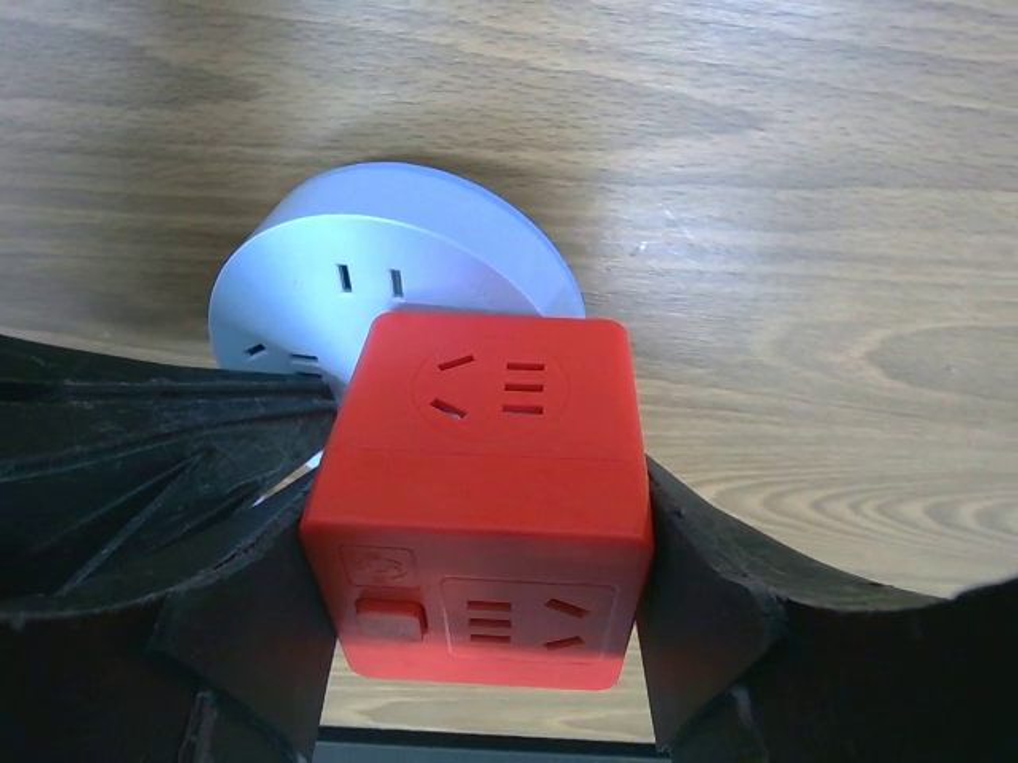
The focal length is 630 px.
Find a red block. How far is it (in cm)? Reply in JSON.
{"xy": [474, 528], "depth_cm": 10.2}
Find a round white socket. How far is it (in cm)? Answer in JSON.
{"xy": [369, 239], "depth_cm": 14.0}
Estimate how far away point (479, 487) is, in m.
0.107
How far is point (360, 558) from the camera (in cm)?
10.8
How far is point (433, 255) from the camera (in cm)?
14.2
